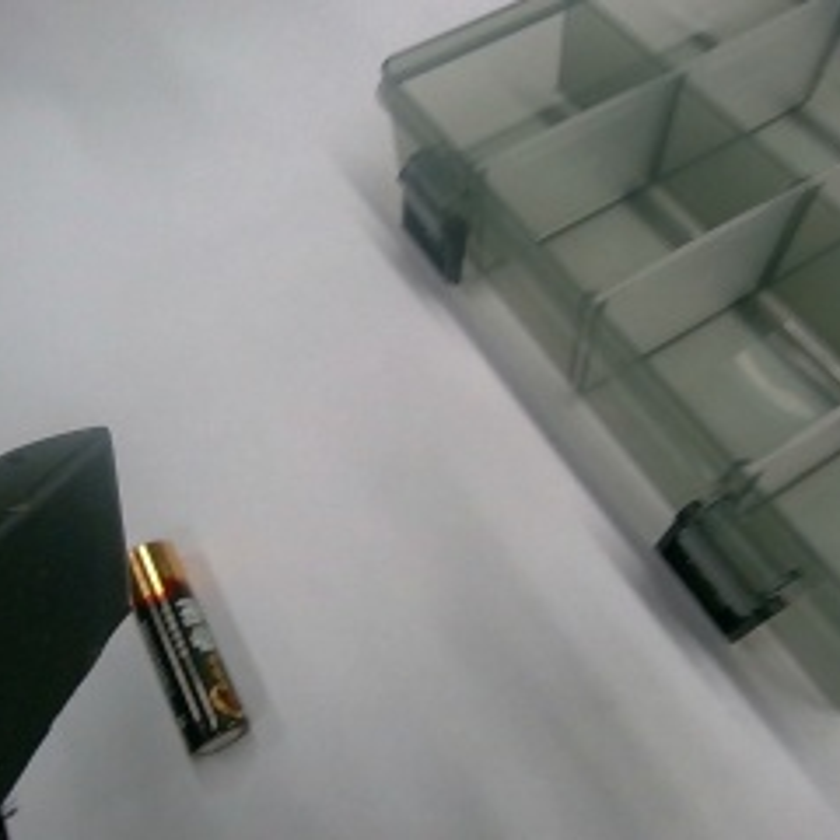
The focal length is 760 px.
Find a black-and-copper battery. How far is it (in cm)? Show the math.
Location: (169, 610)
Opposite edges: (141, 544), (223, 748)
Size in pixels = sqrt((223 - 141)^2 + (748 - 544)^2) = 220 px
Real size ≈ 5.0 cm
Distance from the camera = focal length * real size / size in pixels = 760 * 5.0 / 220 = 17.3 cm
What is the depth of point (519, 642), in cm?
17.7
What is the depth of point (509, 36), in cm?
21.8
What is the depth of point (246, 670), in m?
0.179
